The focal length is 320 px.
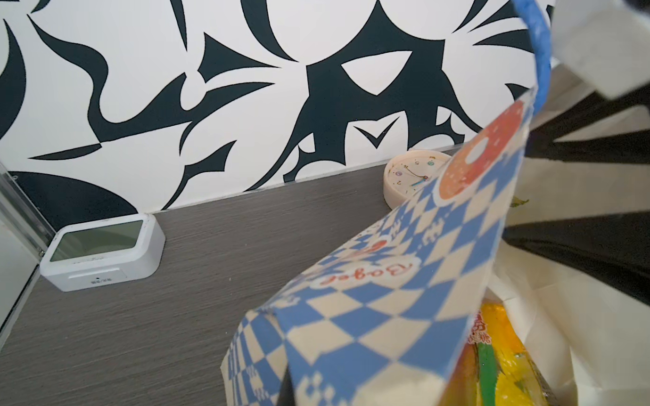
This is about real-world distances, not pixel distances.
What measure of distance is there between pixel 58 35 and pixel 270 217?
0.356 metres

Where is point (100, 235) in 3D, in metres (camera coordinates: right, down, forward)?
(-0.308, 0.041, 0.421)

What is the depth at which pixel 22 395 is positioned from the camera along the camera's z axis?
0.335m

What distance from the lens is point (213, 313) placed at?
386 millimetres

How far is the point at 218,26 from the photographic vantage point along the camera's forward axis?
0.410 m

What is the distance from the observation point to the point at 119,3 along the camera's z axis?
365mm

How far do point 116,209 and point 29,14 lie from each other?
0.290m

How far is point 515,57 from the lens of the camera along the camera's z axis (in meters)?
0.554

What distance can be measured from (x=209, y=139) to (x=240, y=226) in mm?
144

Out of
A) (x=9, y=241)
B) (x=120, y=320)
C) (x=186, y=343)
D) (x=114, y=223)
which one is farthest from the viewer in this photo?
(x=9, y=241)

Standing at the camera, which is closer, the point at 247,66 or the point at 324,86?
the point at 247,66

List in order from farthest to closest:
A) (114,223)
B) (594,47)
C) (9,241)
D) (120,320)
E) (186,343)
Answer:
1. (9,241)
2. (114,223)
3. (120,320)
4. (186,343)
5. (594,47)

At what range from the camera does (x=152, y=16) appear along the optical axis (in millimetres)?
382

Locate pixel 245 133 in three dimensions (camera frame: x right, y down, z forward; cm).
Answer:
(-13.4, -10.9, 51.3)

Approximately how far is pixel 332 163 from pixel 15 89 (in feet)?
1.559

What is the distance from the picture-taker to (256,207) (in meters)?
0.512

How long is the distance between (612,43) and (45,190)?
2.159 feet

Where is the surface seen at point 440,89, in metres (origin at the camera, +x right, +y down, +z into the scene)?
(0.201, -0.189, 0.553)

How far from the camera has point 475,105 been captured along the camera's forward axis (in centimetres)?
59.1

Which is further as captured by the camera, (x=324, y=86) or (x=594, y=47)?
(x=324, y=86)

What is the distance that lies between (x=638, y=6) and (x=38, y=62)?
55.6cm

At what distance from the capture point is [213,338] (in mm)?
365

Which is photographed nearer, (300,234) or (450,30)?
(300,234)
